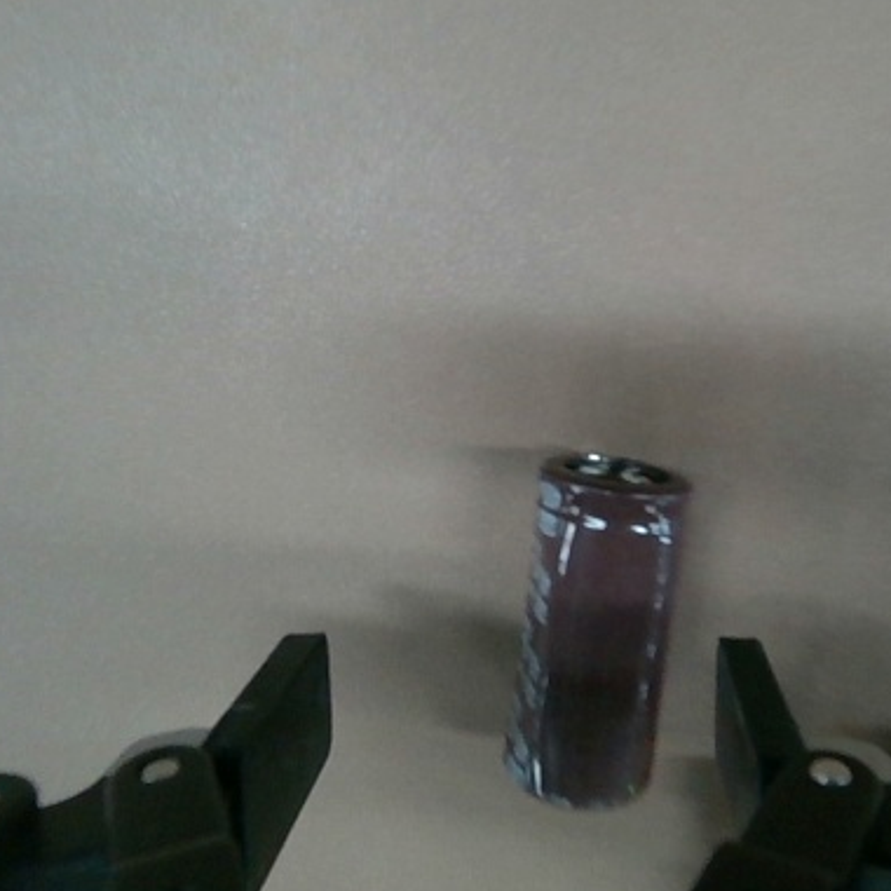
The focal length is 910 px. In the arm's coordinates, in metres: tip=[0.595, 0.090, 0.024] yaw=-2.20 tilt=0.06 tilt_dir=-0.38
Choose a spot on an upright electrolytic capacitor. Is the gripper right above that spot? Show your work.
Upright electrolytic capacitor: at (601, 629)
Spot straight below the gripper: (523, 689)
Offset right in the image ≈ 0.016 m
Offset up in the image ≈ 0.013 m
Image right, in the arm's axes = (cos(yaw), sin(yaw)) = (cos(-2.20), sin(-2.20)) = (-0.589, -0.808)
Image up, in the arm's axes = (-sin(yaw), cos(yaw)) = (0.808, -0.589)
Move = offset right · image right + offset up · image up = 0.016 · (-0.589, -0.808) + 0.013 · (0.808, -0.589) = (0.001, -0.021) m
New position = tip + move = (0.595, 0.090) + (0.001, -0.021) = (0.596, 0.069) m
Distance to move = √(0.001² + (-0.021)²) = 0.021 m
Lined up (within 0.02 m)? 0.021 ≥ 0.02, so no
